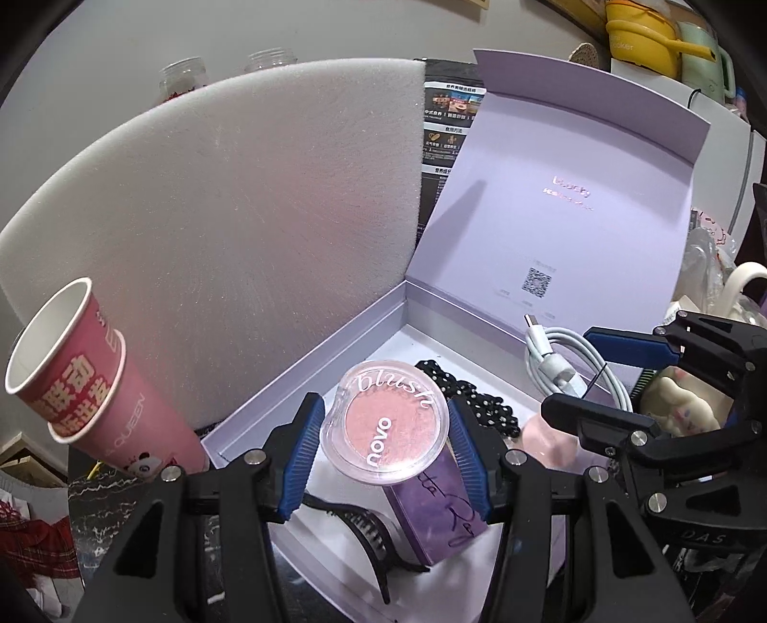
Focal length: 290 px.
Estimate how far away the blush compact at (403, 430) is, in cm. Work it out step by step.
Real span ≈ 4.9 cm
Edge pixels: (333, 402), (443, 447)
Span in pixels = √((443 − 333)² + (447 − 402)²) = 119 px
Distance = focal length × real span ÷ span in pixels = 290 × 4.9 ÷ 119 = 11.9 cm
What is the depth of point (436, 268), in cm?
25.3
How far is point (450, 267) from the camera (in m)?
0.25
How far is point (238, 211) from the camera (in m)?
0.15
